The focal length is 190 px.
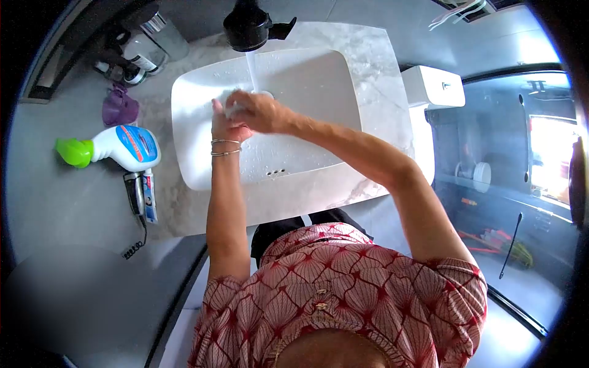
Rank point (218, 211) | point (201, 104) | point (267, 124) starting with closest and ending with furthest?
point (267, 124) → point (218, 211) → point (201, 104)

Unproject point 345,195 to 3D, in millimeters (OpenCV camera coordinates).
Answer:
(121, 29, 452)

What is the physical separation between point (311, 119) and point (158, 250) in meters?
0.507

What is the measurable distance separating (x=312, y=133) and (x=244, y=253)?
23.2cm

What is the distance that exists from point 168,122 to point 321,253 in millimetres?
433

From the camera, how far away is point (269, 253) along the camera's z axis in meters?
0.401

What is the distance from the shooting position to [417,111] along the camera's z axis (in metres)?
1.022

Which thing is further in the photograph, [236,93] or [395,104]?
[395,104]

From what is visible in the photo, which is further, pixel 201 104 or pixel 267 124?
pixel 201 104

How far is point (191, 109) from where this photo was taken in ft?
1.337

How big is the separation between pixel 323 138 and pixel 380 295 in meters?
0.225

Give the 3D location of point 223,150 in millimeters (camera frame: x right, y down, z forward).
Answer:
(-131, -61, 323)

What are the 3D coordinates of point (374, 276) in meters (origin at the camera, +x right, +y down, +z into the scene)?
(0.087, 0.102, 0.178)

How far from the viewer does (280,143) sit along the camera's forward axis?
50.7 cm

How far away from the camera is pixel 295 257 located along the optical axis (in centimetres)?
26.7

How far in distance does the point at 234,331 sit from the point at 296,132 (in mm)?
279

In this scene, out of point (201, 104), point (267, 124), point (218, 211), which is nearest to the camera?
point (267, 124)

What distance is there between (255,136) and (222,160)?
0.736 ft

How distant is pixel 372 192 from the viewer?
1.503 ft

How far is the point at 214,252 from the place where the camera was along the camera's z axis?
0.955 ft

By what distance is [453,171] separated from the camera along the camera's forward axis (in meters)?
1.499

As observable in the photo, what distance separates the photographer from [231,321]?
0.515 ft
